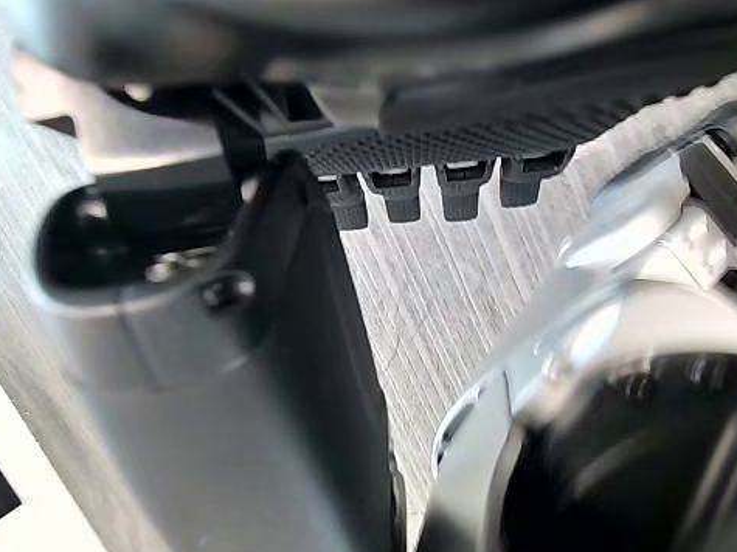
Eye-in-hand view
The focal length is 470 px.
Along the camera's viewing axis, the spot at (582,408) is 0.097 meters out.
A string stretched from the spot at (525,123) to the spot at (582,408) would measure 0.062 meters.
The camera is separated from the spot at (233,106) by 0.059 meters.
